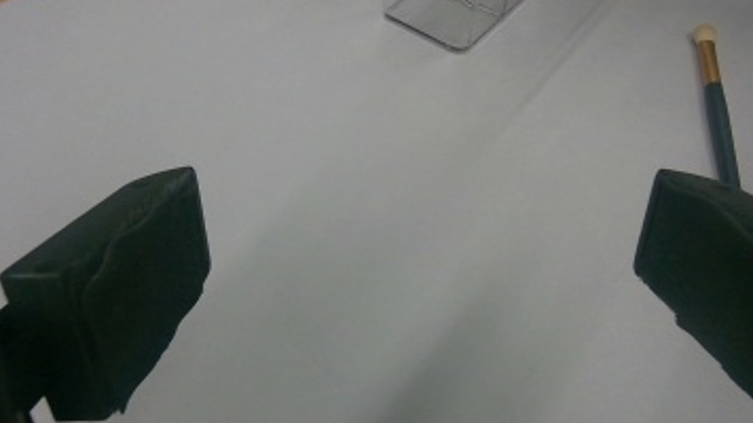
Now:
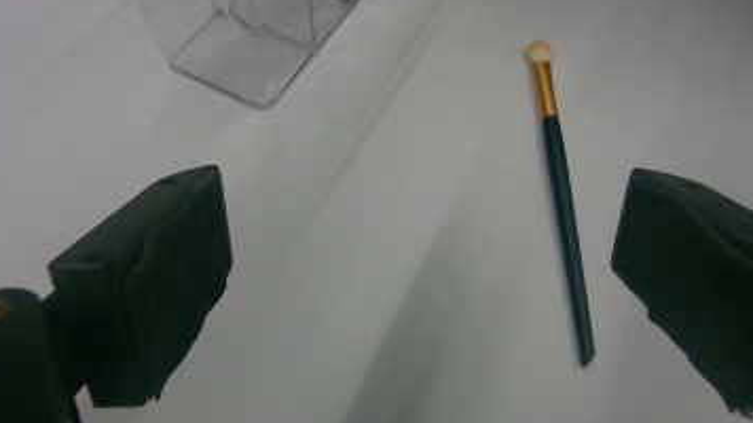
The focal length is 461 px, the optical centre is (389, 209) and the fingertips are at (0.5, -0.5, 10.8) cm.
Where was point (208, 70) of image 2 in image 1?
[416, 21]
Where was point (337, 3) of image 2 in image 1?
out of view
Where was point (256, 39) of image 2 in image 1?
[456, 3]
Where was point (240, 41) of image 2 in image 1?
[442, 3]
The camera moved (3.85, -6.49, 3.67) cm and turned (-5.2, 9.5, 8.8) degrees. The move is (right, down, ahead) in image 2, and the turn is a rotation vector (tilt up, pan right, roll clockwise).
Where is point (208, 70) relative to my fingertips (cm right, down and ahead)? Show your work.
In image 1: (416, 21)
Lens distortion: small
Corrected for the turn = (416, 21) rotated by (5.2, -9.5, -8.8) degrees = (305, -28)
Disparity in y = -28 − 70 = -98 px
Pixels from centre = -28 − 209 = -237 px
Depth = (focal length × move down − pixels from centre × move ahead) / disparity = (461 × (-6.49) − (-237) × 3.67) / (-98) = (-2991.89 − (-869.79)) / (-98) = -2122.1 / (-98) = 21.7 cm
Right of the camera = (x − centre x) × depth / focal length = (208 − 389) × 21.7 / 461 = -8.5 cm
Down from the camera = (y − centre y) × depth / focal length = (70 − 209) × 21.7 / 461 = -6.5 cm
Offset = (right, down, depth) − fingertips = (-8.5, -6.5, 21.7) − (0.5, -0.5, 10.8) = (-9.0, -6.0, 10.9) cm
Between the fingers? no
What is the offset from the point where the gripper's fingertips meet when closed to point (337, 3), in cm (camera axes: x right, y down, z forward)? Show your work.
In image 1: out of view, so can't triangulate
Depth ≈ 22.5 cm
Right of the camera ≈ -2.6 cm
Down from the camera ≈ -10.2 cm
Offset = (right, down, depth) − fingertips = (-2.6, -10.2, 22.5) − (0.5, -0.5, 10.8) = (-3.1, -9.7, 11.7) cm
Between the fingers? no
